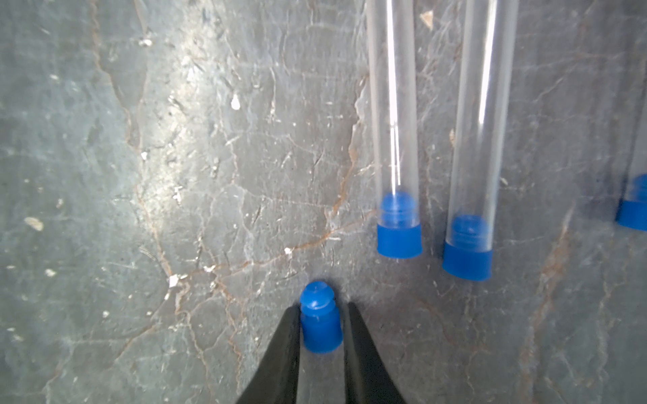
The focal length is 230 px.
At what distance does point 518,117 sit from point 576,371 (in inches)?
4.87

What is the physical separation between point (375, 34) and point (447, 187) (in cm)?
6.2

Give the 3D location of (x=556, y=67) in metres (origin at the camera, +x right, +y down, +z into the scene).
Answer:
(0.094, -0.047, 0.089)

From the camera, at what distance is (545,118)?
0.09 metres

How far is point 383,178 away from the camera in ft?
0.30

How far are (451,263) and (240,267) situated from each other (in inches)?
3.37

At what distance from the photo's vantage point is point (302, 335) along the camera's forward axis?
100mm

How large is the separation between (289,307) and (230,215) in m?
0.04

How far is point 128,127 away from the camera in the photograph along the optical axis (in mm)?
84

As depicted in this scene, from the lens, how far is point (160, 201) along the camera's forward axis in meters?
0.09

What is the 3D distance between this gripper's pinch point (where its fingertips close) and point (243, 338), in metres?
0.04

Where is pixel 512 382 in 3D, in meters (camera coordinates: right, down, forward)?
(0.096, 0.087, 0.112)

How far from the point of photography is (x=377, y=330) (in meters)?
0.10

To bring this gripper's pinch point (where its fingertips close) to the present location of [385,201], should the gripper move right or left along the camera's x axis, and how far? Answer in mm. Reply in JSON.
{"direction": "right", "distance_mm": 24}

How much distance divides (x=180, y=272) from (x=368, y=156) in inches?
3.52

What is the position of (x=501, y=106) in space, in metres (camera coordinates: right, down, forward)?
(0.073, -0.033, 0.090)

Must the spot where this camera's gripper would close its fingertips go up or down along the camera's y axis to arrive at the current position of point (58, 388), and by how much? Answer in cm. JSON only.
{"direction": "down", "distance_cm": 2.9}

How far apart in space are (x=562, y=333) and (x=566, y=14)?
0.428ft

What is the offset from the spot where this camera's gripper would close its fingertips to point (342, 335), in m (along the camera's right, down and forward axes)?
(0.010, 0.004, 0.000)

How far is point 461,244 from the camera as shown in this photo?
86mm

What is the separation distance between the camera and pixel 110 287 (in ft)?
0.31

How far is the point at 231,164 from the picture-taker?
88 mm
